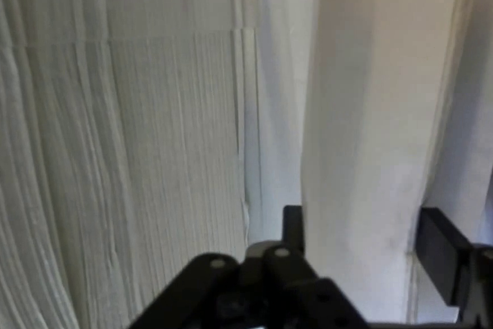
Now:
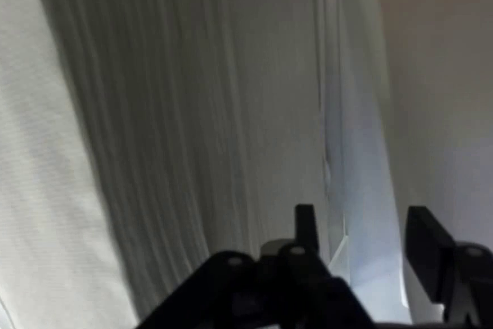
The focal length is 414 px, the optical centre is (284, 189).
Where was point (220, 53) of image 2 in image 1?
[99, 104]
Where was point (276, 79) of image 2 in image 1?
[179, 126]
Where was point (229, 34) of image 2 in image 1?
[113, 86]
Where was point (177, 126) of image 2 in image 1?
[31, 179]
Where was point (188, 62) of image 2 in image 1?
[51, 115]
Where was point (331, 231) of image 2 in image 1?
hidden
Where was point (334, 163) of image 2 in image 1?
[254, 205]
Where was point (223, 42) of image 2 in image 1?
[104, 94]
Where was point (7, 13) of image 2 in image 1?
out of view
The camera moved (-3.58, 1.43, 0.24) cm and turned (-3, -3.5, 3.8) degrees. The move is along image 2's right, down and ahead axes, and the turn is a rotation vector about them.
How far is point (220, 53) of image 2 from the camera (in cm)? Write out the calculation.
Match in image 1: (99, 104)
Lens distortion: small
Corrected for the turn = (99, 104) rotated by (3, 3.5, -3.8) degrees = (121, 95)
Parallax in x = 121 - 220 = -99 px
Pixels from centre = 121 - 284 = -163 px
Depth = (focal length * move right - pixels from centre * move ahead) / parallax = (414 * (-3.58) - (-163) * 0.24) / (-99) = (-1482.12 - (-39.12)) / (-99) = -1443 / (-99) = 14.6 cm
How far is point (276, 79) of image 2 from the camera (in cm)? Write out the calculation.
Match in image 1: (179, 126)
Lens distortion: small
Corrected for the turn = (179, 126) rotated by (3, 3.5, -3.8) degrees = (200, 111)
Parallax in x = 200 - 276 = -76 px
Pixels from centre = 200 - 284 = -84 px
Depth = (focal length * move right - pixels from centre * move ahead) / parallax = (414 * (-3.58) - (-84) * 0.24) / (-76) = (-1482.12 - (-20.16)) / (-76) = -1461.96 / (-76) = 19.2 cm
